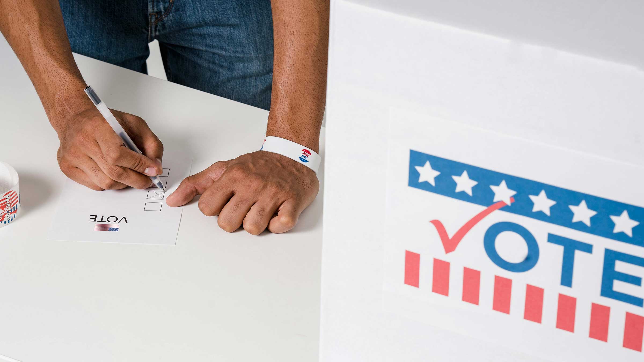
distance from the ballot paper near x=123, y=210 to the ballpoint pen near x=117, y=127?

3.5 inches

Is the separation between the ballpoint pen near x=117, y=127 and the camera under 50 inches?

yes

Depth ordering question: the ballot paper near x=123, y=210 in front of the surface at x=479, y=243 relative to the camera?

no

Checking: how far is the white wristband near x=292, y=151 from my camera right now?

30.9 inches

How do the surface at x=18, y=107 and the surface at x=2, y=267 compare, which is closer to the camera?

the surface at x=2, y=267

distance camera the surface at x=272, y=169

30.0 inches

